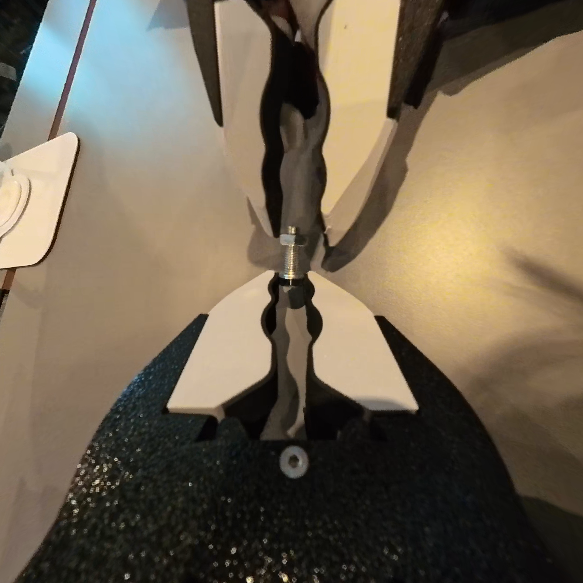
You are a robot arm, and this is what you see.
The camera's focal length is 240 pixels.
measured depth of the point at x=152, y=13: 29.3 cm.
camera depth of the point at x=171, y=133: 23.0 cm.
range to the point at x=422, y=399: 6.6 cm.
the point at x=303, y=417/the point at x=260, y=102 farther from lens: The point at x=303, y=417.
